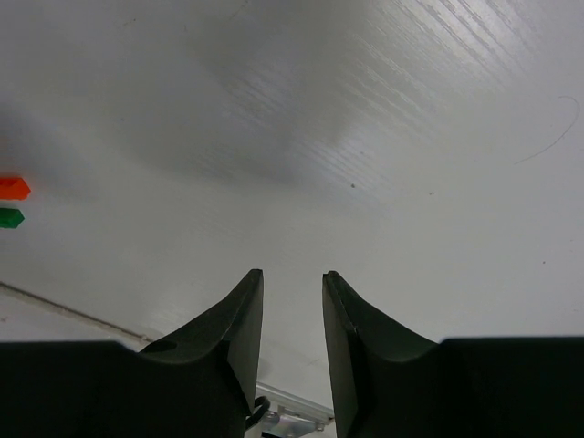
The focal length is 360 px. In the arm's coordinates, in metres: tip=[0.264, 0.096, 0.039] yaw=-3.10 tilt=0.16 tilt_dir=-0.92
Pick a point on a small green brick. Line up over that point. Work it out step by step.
Small green brick: pixel (11, 216)
Where the gripper would land: (302, 192)
Gap right in the image ~ -0.177 m
Gap up in the image ~ -0.026 m
Image right, in the arm's axes = (cos(yaw), sin(yaw)) = (cos(-3.10), sin(-3.10)) = (-0.999, -0.042)
Image up, in the arm's axes = (-sin(yaw), cos(yaw)) = (0.042, -0.999)
Move = gap right * image right + gap up * image up = -0.177 * (-0.999, -0.042) + (-0.026) * (0.042, -0.999) = (0.176, 0.033) m
Goal = tip + move = (0.264, 0.096) + (0.176, 0.033) = (0.440, 0.129) m
Length of the move = sqrt(0.176**2 + 0.033**2) = 0.179 m
Lined up before the move (within 0.02 m)? 0.179 >= 0.02, so no
